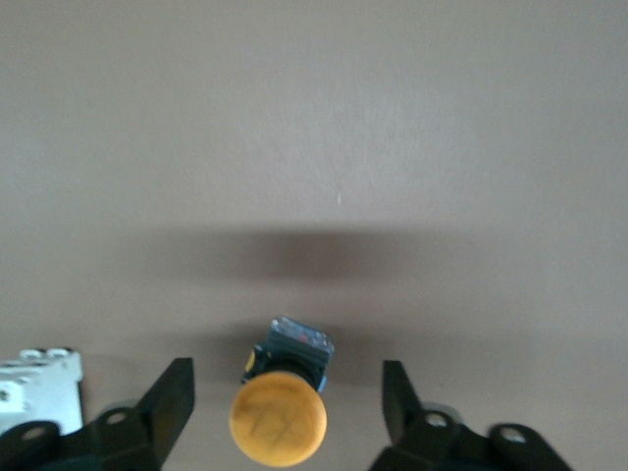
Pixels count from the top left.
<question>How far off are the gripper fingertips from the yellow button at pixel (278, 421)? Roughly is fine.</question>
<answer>2 centimetres</answer>
